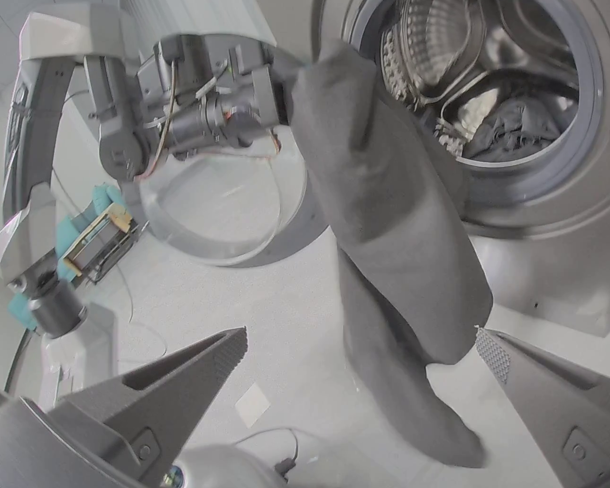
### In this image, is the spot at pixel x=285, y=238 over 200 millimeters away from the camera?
Yes

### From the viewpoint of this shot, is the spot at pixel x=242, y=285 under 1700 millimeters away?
Yes

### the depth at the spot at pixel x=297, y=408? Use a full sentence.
The depth at the spot at pixel x=297, y=408 is 551 millimeters.

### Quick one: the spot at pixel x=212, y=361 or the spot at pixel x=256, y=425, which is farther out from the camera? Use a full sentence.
From the camera's viewpoint, the farther of the spot at pixel x=256, y=425 and the spot at pixel x=212, y=361 is the spot at pixel x=256, y=425.

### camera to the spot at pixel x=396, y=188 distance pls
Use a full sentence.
Seen from the camera, the spot at pixel x=396, y=188 lies at a depth of 181 millimeters.

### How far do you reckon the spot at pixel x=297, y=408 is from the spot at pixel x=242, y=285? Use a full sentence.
The spot at pixel x=297, y=408 and the spot at pixel x=242, y=285 are 553 millimeters apart.

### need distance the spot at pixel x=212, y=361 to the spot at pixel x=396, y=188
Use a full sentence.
The actual distance between the spot at pixel x=212, y=361 and the spot at pixel x=396, y=188 is close to 166 millimeters.

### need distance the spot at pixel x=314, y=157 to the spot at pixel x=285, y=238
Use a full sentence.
The actual distance between the spot at pixel x=314, y=157 and the spot at pixel x=285, y=238 is close to 339 millimeters.

